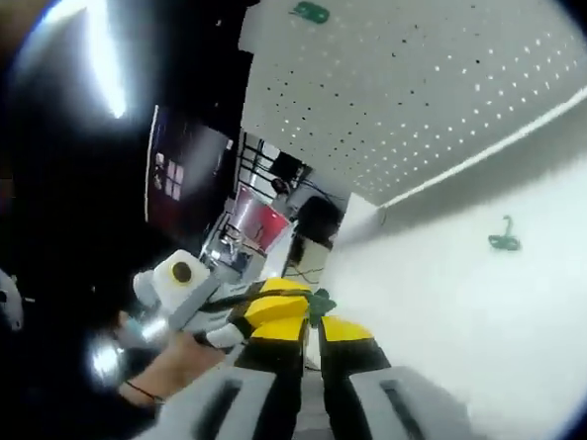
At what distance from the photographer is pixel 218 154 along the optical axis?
60.9cm

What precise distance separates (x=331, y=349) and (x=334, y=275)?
479 mm

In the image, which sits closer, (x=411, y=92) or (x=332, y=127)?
(x=411, y=92)

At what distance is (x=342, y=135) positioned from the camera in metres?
0.330

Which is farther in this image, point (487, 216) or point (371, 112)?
point (371, 112)

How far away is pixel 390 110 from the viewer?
9.60 inches

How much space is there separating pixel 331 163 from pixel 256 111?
181mm

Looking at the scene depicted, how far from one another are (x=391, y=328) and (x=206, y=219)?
738 mm

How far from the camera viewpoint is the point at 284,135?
0.388 meters

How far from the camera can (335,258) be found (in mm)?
578

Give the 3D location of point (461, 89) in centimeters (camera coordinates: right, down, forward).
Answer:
(20.3, -16.3, 15.5)

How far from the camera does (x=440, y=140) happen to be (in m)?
0.241

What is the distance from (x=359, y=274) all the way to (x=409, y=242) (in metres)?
0.138

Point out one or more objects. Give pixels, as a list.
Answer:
- green hook (322, 301)

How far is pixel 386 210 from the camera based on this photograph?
445mm

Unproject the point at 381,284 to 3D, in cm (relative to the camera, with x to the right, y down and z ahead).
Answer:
(15.5, 11.6, 33.7)

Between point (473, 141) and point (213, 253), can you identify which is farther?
point (213, 253)

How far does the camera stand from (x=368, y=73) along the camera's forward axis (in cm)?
20.9
